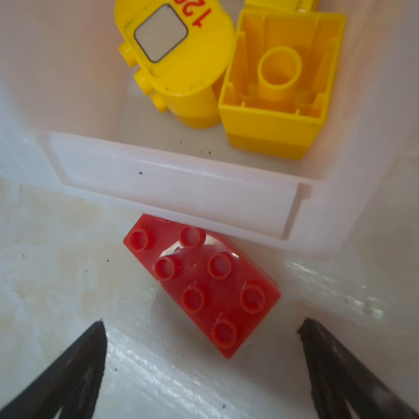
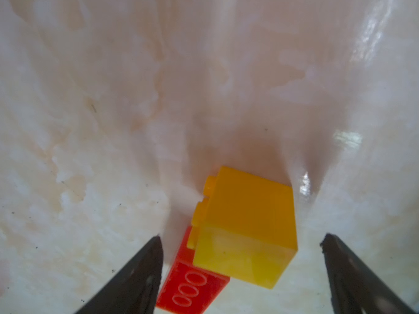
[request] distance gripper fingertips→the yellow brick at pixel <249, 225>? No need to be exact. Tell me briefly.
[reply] Looks like 2 cm.
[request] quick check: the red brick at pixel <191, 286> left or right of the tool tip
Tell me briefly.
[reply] From what I can see, left.
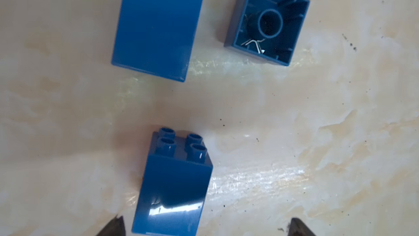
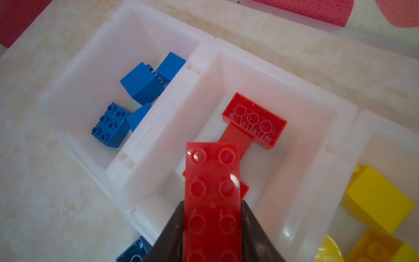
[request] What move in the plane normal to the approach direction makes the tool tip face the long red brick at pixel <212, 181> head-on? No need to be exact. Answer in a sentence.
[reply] Correction is 0 cm to the right and 3 cm up.
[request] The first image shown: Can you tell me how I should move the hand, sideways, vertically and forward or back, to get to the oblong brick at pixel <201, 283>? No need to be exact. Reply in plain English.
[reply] Looks like 0 cm to the left, 2 cm up and 1 cm forward.
